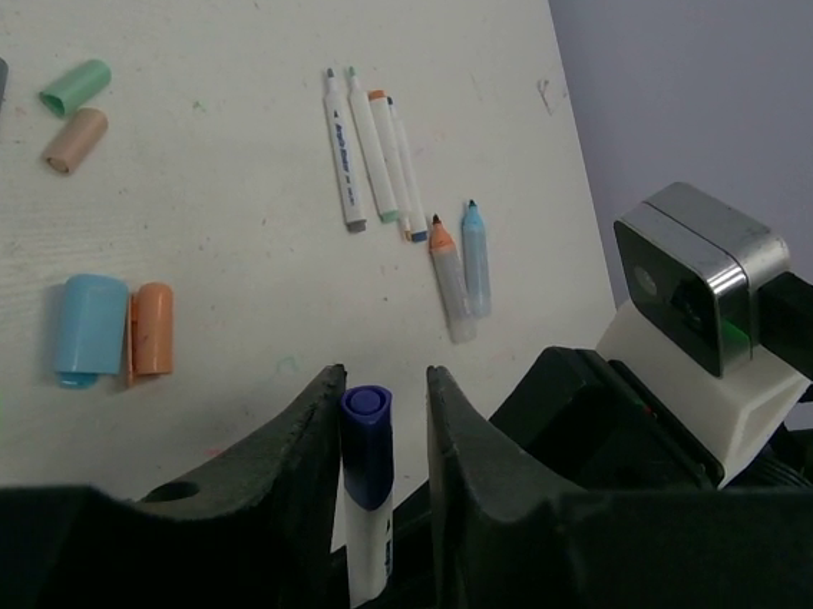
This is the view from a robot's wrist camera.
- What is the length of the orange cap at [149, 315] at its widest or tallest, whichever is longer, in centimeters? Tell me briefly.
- I make the orange cap at [149, 315] about 3.9 cm.
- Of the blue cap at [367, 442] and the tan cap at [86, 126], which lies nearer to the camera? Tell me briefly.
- I'd say the blue cap.
